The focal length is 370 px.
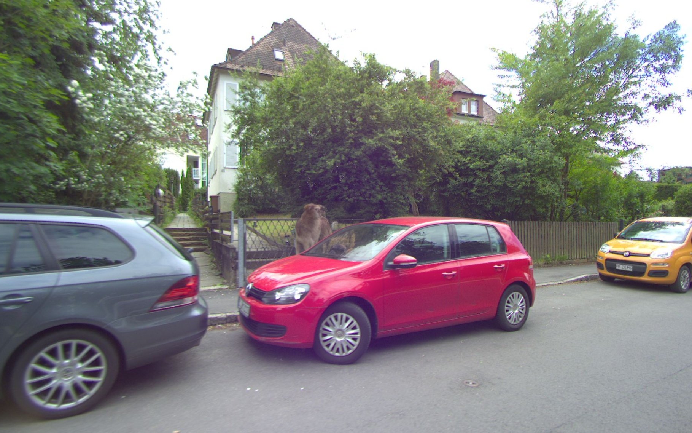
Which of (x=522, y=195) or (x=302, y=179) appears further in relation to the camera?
(x=522, y=195)

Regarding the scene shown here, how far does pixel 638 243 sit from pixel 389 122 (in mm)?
5994

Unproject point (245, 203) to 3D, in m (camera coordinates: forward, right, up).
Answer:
(17.29, -4.59, 0.58)

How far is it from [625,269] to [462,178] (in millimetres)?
5764

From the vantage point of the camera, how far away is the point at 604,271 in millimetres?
8606

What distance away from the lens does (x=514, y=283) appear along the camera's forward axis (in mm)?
4970

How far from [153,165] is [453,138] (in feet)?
35.4

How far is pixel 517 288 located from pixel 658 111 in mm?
13241

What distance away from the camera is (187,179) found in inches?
1576

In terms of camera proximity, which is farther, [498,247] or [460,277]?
[498,247]

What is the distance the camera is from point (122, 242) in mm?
3102

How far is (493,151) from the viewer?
38.8 feet

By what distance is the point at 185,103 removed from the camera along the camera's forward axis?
594cm

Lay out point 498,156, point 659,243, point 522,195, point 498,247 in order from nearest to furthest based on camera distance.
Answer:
point 498,247
point 659,243
point 498,156
point 522,195

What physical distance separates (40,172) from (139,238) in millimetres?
5564

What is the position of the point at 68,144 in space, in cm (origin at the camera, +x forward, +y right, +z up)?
(673, -493, 122)

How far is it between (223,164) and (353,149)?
45.2ft

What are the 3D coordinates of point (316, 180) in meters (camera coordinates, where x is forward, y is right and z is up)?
(9.57, -0.75, 0.89)

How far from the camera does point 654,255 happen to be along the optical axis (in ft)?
25.2

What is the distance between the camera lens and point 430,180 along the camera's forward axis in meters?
14.6

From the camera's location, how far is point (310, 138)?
8123 millimetres

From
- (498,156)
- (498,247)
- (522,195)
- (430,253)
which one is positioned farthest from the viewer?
(522,195)

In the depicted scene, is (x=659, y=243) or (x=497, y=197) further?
(x=497, y=197)
